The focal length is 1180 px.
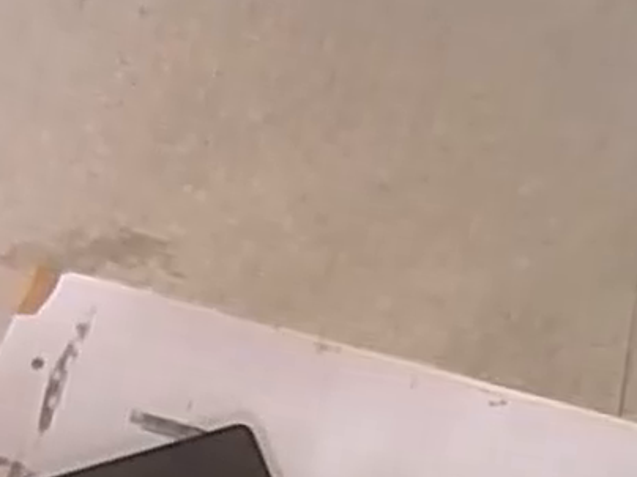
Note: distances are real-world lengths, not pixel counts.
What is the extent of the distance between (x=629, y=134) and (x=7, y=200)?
3.332 feet

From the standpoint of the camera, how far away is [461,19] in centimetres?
211.2

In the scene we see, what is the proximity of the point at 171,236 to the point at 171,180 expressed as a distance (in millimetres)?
95

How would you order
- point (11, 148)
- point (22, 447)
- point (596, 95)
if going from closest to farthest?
point (22, 447) < point (11, 148) < point (596, 95)

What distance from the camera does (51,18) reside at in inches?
79.69

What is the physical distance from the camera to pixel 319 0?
2147mm

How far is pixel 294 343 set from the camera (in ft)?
2.50

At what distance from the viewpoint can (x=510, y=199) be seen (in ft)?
6.05

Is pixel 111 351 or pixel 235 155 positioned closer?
pixel 111 351

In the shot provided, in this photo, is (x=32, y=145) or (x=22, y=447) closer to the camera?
(x=22, y=447)

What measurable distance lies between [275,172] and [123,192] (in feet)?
0.78

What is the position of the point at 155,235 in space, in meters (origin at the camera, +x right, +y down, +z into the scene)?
(-0.248, -0.004, 1.780)

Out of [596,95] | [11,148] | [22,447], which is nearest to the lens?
[22,447]

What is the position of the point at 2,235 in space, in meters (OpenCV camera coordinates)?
(-0.463, -0.004, 1.713)

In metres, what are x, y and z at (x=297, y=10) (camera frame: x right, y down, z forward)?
(-0.038, -0.402, 2.104)

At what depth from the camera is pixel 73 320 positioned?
75.4 centimetres

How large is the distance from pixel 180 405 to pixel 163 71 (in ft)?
4.33

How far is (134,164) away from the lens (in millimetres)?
1838

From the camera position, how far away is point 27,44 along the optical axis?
195.7cm

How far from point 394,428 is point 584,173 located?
124.0cm

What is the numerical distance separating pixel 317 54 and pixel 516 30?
366mm

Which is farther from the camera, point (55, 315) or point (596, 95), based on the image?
point (596, 95)

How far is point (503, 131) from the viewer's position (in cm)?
192.6
